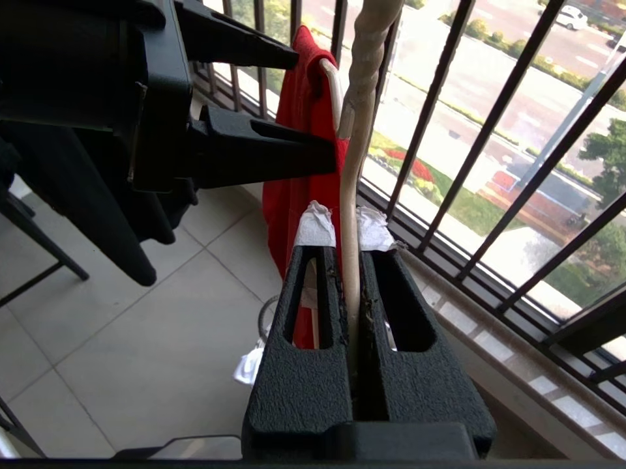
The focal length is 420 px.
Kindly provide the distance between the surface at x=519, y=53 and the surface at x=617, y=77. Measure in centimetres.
16

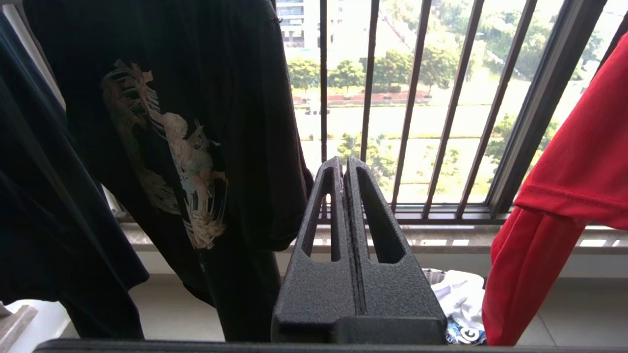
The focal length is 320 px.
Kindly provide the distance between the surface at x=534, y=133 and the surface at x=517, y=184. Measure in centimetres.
20

